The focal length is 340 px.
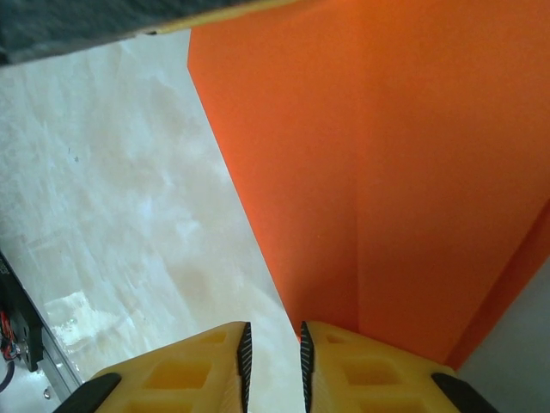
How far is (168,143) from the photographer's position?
0.13 m

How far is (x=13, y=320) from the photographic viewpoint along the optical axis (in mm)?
336

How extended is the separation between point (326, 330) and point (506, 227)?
1.78 inches

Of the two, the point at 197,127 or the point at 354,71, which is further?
the point at 197,127

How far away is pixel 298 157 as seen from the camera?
0.293ft

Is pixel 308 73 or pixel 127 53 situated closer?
pixel 308 73

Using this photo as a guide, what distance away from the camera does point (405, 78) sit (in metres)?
0.07

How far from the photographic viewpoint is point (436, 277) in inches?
2.84

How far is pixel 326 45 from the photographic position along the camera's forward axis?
7.8 centimetres

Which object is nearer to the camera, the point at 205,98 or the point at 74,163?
the point at 205,98

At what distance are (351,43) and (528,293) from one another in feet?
0.20

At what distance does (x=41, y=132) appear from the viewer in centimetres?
20.9

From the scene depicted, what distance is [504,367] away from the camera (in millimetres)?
68

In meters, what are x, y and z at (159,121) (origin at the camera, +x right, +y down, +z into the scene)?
(-0.044, -0.033, 0.128)

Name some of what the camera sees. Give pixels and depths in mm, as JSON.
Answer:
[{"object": "paper", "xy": [387, 172], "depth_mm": 75}]

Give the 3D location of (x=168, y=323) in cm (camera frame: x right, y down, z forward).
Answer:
(-4.8, 5.1, 15.1)

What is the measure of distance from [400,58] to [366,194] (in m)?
0.03
